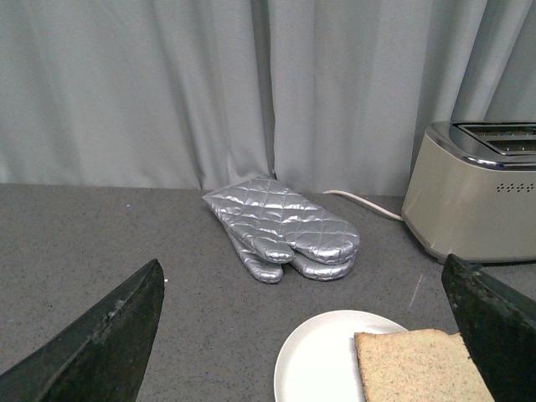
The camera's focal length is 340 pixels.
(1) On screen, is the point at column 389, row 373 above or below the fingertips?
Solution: below
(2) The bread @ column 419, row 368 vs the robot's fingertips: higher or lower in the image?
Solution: lower
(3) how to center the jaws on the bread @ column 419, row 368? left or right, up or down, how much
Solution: right 15 cm / down 26 cm
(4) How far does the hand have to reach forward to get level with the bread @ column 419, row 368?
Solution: roughly 14 cm
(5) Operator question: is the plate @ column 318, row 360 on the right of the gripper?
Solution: yes
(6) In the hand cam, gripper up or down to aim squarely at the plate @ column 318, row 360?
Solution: down
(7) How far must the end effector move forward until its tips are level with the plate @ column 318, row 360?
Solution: roughly 16 cm
